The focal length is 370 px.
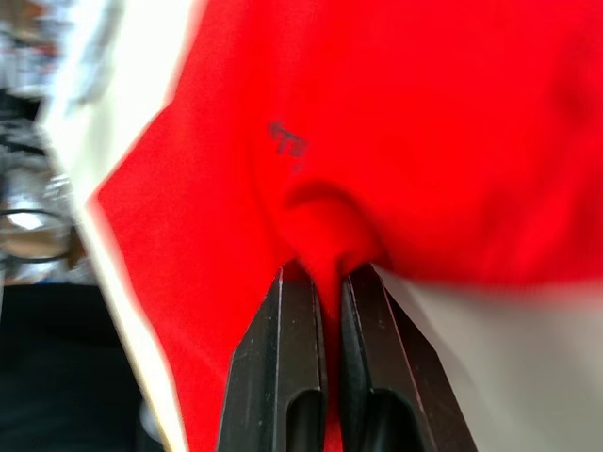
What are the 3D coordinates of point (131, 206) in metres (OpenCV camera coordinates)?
(-0.076, -0.006, 0.166)

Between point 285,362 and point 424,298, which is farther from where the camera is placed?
point 424,298

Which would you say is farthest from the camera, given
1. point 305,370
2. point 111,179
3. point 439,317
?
point 111,179

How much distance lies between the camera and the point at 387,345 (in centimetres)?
6.2

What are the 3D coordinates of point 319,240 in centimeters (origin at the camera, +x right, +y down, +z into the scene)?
(0.4, 0.4, 7.9)

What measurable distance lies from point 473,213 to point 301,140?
0.047 metres

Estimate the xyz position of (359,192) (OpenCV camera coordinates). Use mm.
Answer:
(13, -6, 81)

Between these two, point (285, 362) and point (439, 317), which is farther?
point (439, 317)

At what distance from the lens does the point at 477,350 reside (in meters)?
0.079

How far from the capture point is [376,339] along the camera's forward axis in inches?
2.49

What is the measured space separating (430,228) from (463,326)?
0.077 ft

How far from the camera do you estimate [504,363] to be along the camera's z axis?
7.7cm

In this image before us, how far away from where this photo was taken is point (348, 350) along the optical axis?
65mm

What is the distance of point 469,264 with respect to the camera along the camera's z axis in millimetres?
75

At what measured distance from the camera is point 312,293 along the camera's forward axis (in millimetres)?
71

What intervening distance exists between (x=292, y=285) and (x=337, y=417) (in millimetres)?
25

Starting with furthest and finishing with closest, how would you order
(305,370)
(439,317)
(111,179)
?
(111,179) > (439,317) > (305,370)

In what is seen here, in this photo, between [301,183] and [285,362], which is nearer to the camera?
[285,362]

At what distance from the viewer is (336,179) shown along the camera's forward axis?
8.4 cm

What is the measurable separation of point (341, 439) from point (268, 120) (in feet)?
0.276

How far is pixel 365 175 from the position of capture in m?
0.081

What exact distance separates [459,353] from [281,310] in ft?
0.138

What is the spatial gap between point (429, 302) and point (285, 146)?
0.180 feet
